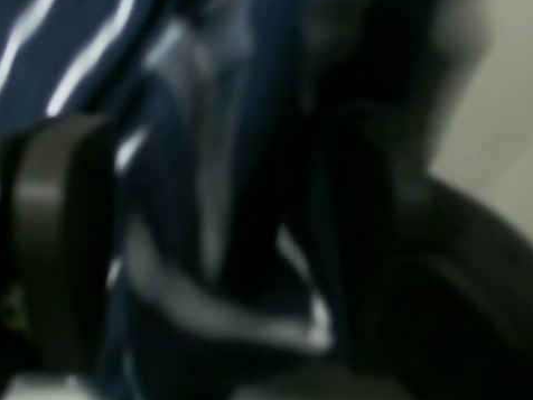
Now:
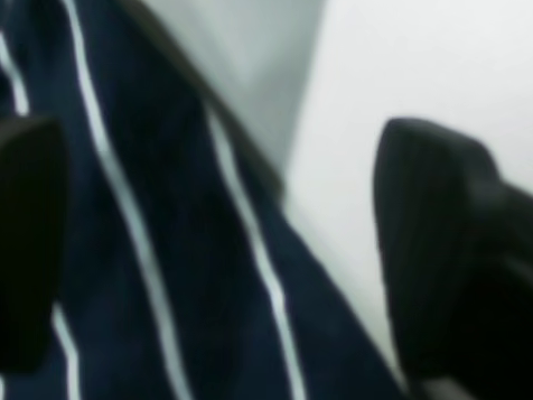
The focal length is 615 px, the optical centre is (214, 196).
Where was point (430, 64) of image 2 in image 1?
out of view
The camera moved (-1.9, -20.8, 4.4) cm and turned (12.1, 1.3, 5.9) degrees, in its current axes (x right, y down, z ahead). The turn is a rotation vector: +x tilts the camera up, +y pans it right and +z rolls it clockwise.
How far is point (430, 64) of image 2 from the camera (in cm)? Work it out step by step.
Same point in image 1: out of view, so can't triangulate
Estimated depth ≈ 11.3 cm
